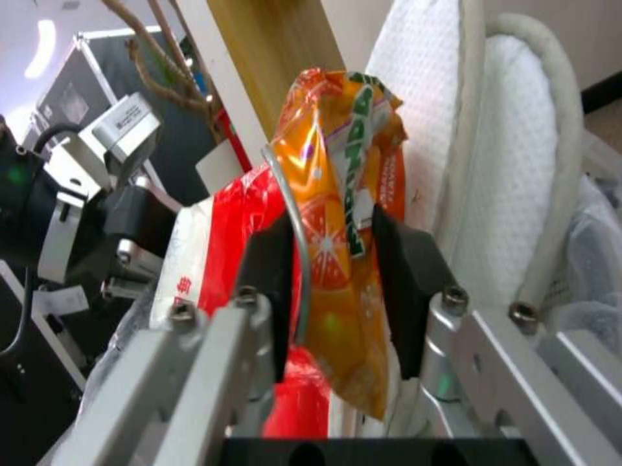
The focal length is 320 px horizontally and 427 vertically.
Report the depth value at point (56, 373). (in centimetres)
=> About 139.8 centimetres from the camera.
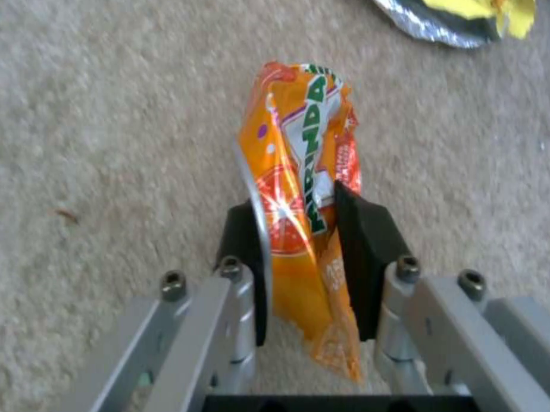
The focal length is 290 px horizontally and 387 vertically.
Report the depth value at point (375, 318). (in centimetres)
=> About 9.7 centimetres from the camera.
